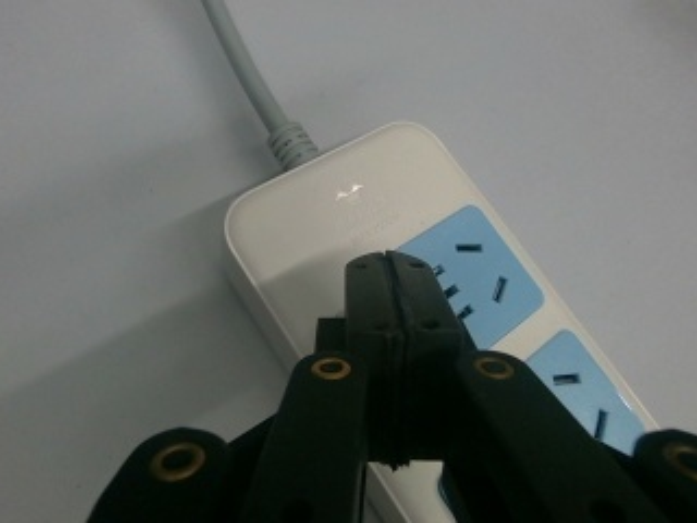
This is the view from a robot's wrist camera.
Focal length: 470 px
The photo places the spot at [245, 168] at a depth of 15.5 cm.
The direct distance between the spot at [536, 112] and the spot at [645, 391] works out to 11.3 cm.
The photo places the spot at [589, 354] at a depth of 12.7 cm.
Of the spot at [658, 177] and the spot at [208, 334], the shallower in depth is the spot at [208, 334].
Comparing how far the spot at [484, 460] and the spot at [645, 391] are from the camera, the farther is the spot at [645, 391].
